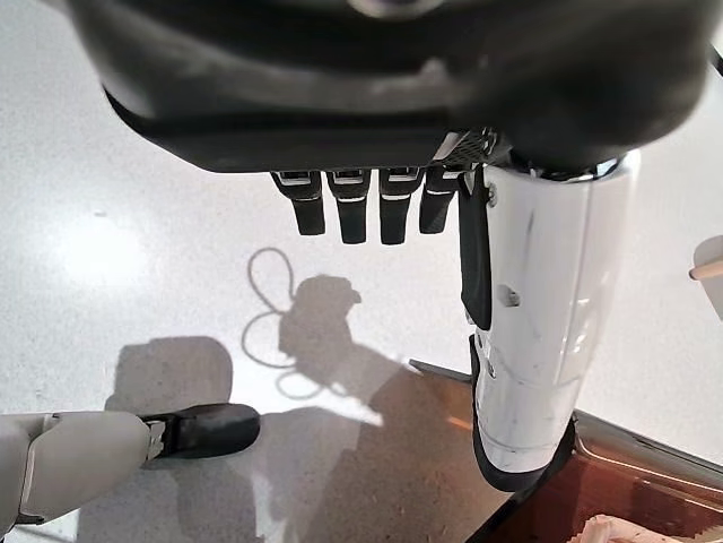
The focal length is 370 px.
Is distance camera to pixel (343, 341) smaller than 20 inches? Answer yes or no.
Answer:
No.
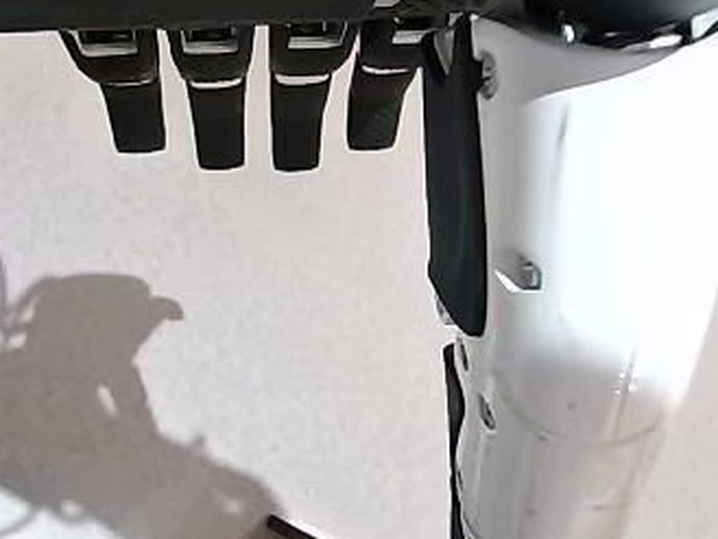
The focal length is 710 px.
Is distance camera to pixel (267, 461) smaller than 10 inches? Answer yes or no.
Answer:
No.
